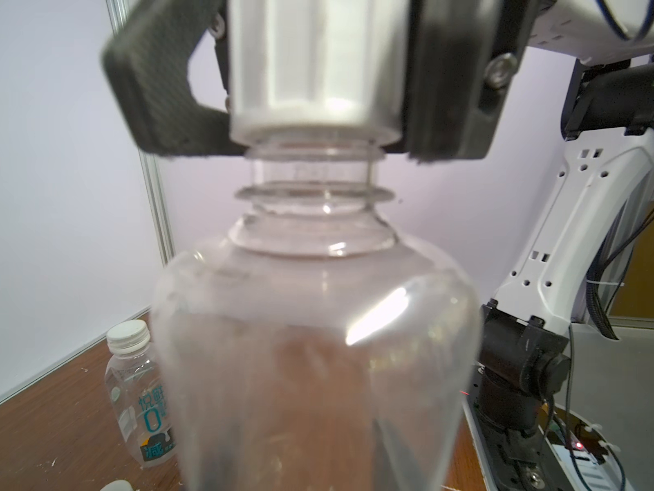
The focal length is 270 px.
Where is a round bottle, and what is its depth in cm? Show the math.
Pixel: (134, 386)
Edge pixels: (118, 324), (155, 465)
Span in the image = sqrt((155 - 118)**2 + (465 - 324)**2) = 146 px
Actual span ~ 16.9 cm
Distance = focal length * actual span / span in the image = 270 * 16.9 / 146 = 31.3 cm
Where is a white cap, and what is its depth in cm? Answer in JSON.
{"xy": [126, 336], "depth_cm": 30.7}
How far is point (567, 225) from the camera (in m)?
0.277
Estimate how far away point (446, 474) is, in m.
0.308
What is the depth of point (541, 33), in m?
0.220
